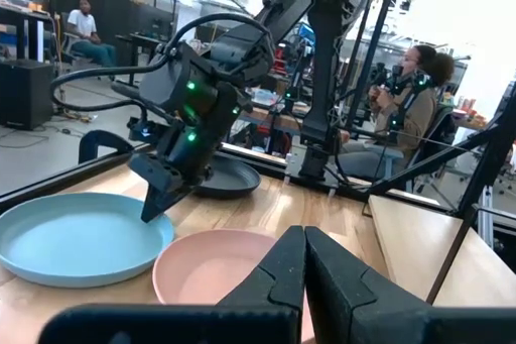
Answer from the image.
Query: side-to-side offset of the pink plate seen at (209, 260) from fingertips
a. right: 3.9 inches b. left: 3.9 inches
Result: b
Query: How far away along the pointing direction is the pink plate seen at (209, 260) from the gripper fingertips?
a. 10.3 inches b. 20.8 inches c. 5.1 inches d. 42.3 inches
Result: a
